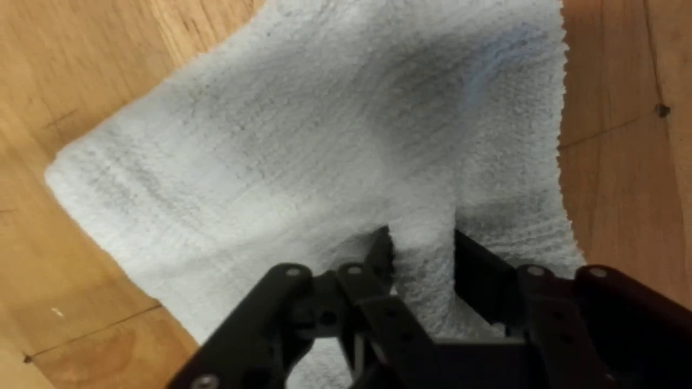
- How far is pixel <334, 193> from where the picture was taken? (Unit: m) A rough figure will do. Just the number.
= 0.16
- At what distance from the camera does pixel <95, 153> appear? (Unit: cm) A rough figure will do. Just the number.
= 15
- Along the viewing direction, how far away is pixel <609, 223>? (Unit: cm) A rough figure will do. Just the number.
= 17
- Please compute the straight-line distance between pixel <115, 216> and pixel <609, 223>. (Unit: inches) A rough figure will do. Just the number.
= 8
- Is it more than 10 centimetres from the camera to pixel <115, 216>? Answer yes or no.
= yes
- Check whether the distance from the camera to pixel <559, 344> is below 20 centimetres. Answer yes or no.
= yes
